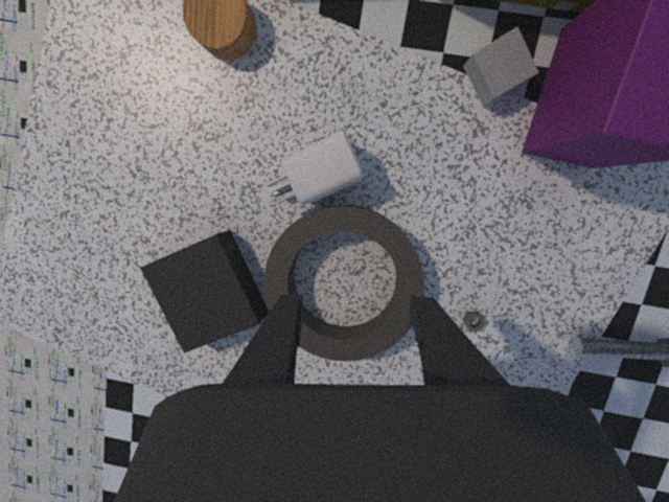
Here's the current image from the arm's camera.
Q1. Straight-line distance, the block at [500, 67] to the box at [206, 291]?
A1. They're about 23.4 cm apart.

Q2. Compute the depth of the cylinder at [222, 26] in camera coordinates.
A2. Depth: 20.5 cm.

Q3. Give the depth of the charger at [319, 169] relative to the camera.
A3. Roughly 19.9 cm from the viewpoint.

Q4. depth from camera for the spot at pixel [55, 189]
A4. Approximately 25.5 cm.

